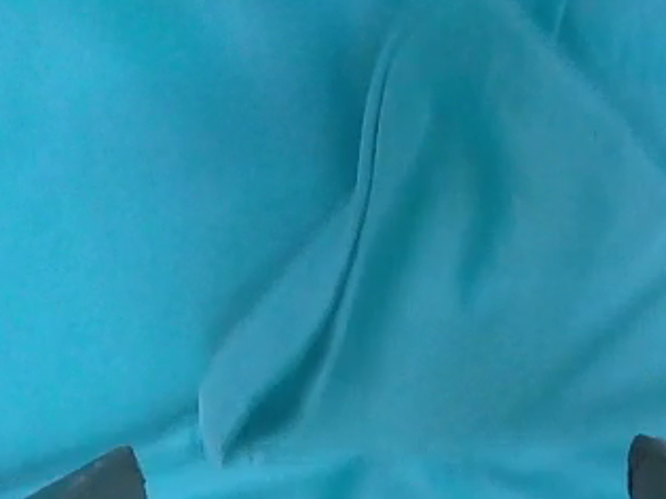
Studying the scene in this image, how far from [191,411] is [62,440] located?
0.159ft

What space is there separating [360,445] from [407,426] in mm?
16

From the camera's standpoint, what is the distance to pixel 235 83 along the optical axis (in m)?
0.24

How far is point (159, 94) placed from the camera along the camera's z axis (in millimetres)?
244

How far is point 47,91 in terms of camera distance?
0.25 meters

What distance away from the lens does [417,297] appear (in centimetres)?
23.5

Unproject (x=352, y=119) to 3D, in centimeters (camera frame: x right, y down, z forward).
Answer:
(0.6, -3.5, 23.2)

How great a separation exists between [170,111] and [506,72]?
0.310ft

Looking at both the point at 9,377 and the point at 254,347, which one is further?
the point at 9,377

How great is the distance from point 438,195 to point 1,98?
13.2 cm

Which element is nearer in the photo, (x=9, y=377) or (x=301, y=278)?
(x=301, y=278)

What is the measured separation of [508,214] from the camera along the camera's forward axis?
0.727 feet

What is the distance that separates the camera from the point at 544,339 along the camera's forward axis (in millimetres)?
228

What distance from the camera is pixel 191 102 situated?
0.24m

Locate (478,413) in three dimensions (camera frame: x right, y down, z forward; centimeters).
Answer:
(4.3, 4.8, 23.7)

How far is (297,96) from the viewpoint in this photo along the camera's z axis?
23.4cm

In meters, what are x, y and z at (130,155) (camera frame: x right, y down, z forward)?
(-0.058, -0.026, 0.250)

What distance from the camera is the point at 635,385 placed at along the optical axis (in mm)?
224

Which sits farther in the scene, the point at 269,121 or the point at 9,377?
the point at 9,377

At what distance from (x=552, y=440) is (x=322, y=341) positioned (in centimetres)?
7.4

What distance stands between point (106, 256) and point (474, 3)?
12.9 cm
